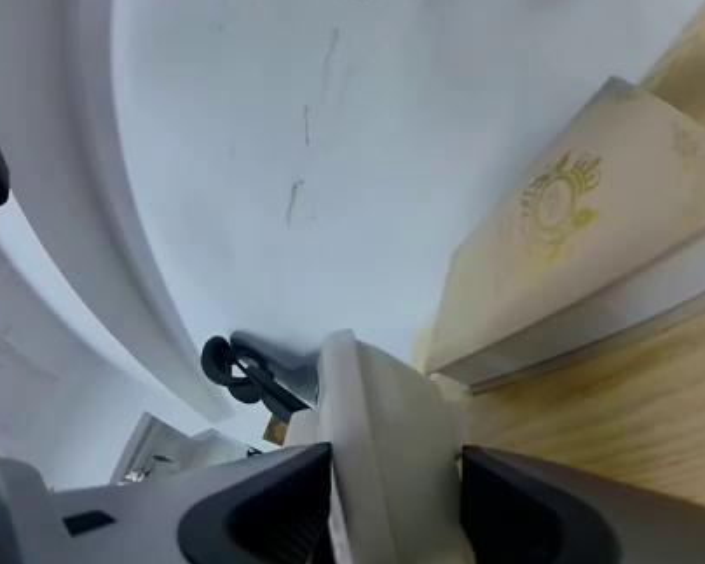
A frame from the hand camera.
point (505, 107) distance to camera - 0.187 m
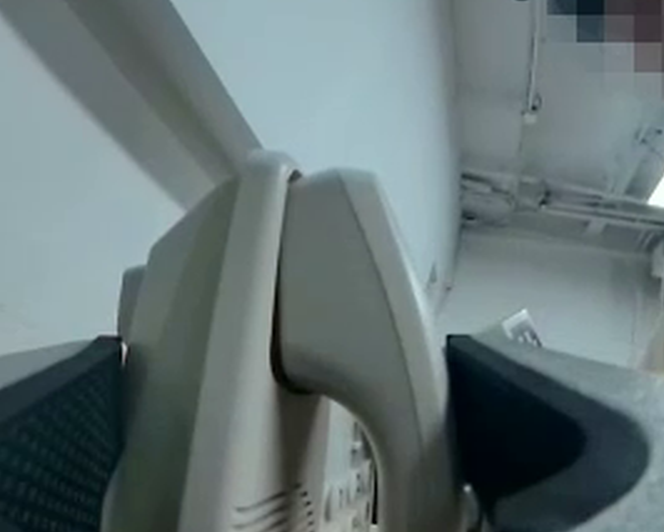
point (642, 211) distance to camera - 2.561 m
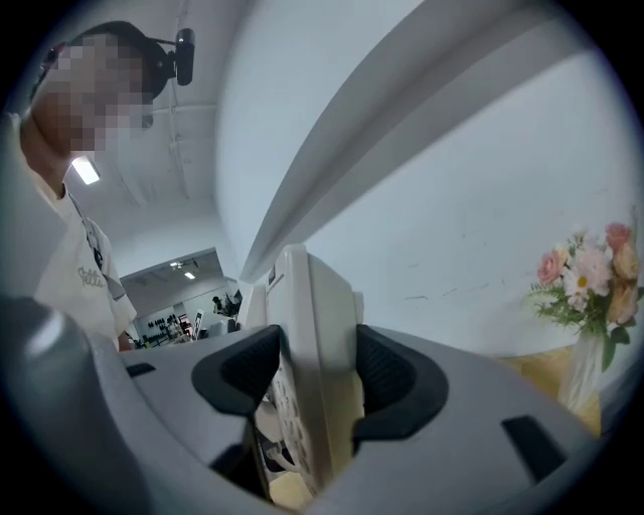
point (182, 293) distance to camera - 5.123 m
